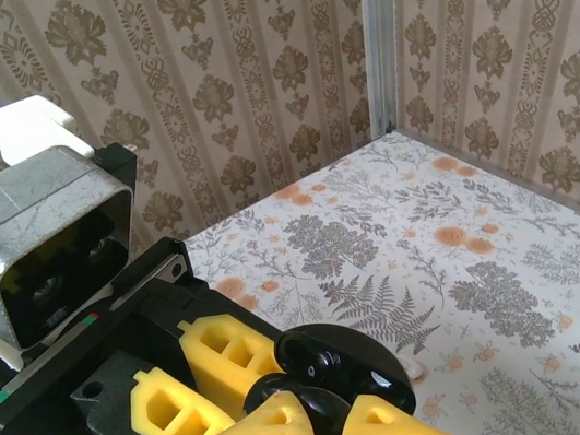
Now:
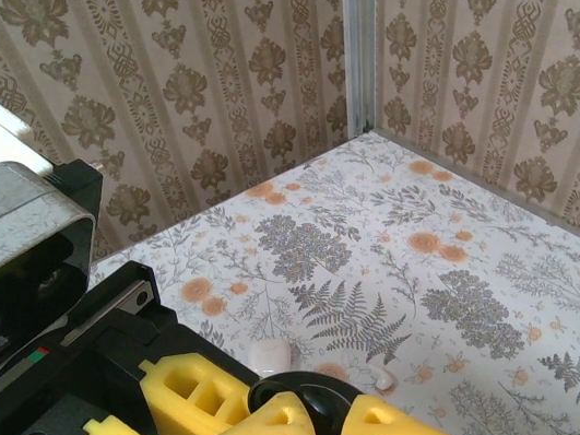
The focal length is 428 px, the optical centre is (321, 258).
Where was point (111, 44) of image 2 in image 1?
[145, 59]
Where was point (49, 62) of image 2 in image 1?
[89, 79]
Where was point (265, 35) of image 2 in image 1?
[288, 43]
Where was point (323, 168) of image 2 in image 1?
[348, 169]
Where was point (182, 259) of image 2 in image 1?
[215, 260]
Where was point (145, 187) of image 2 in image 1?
[178, 193]
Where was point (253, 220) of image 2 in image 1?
[282, 221]
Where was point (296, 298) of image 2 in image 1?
[326, 294]
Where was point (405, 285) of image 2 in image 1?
[433, 278]
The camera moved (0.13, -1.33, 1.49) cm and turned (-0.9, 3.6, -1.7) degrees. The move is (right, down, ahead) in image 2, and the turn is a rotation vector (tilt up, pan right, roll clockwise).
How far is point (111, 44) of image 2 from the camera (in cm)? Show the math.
Match in image 1: (145, 59)
Lens distortion: small
With the camera's turn undone = (145, 59) rotated by (0.9, -3.6, 1.7) degrees = (118, 39)
Shift in x = 118 - 111 = 7 px, too small to triangulate
Depth ~ 53.9 cm
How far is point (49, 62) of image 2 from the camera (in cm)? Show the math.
Match in image 1: (89, 79)
Lens distortion: small
With the camera's turn undone = (89, 79) rotated by (0.9, -3.6, 1.7) degrees = (57, 57)
Shift in x = 57 - 49 = 8 px, too small to triangulate
Depth ~ 51.0 cm
